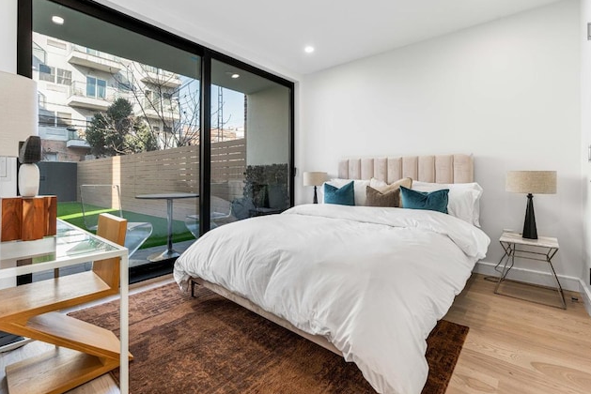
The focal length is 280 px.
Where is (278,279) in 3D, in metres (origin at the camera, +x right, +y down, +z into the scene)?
(-0.09, 0.46, 1.59)

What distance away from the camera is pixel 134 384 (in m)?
1.44

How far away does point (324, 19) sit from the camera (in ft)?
9.76

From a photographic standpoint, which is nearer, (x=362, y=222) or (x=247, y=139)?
(x=362, y=222)

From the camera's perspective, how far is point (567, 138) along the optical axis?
2.60 meters

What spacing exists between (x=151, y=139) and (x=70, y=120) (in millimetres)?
681

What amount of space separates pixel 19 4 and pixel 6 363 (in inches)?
97.3

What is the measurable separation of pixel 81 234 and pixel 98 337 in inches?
23.0

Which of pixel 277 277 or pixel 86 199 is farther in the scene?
pixel 86 199

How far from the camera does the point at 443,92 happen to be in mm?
3263

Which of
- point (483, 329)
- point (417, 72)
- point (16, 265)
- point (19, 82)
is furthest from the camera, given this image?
point (417, 72)

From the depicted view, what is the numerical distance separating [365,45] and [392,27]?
464 mm

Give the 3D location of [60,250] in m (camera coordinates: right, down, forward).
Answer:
(-1.01, 0.23, 1.23)

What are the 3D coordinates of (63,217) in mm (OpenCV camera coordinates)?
(-2015, 175, 2474)

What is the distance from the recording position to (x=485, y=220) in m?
3.02

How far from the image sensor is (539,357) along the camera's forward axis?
163cm

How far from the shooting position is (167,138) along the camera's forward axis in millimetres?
3115

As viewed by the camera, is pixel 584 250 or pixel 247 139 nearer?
pixel 584 250

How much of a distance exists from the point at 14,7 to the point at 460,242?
368cm

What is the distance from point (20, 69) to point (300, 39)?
8.68 ft

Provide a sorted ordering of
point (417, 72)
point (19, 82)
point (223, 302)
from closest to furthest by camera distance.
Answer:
point (19, 82), point (223, 302), point (417, 72)

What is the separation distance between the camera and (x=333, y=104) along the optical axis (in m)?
4.25

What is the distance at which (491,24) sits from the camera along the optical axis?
2971 mm
